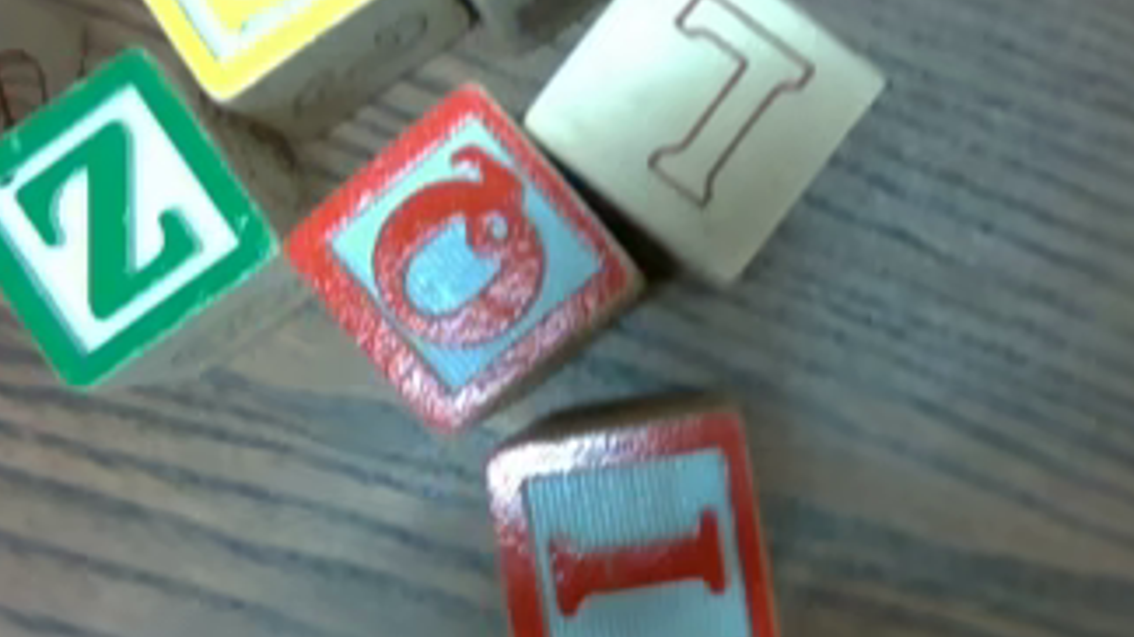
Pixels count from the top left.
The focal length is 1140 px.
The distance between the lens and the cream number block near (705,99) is 12.6 cm.
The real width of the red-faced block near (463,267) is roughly 2.9 cm.
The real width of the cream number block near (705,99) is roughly 2.9 cm.
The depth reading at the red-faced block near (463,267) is 12.8 cm.
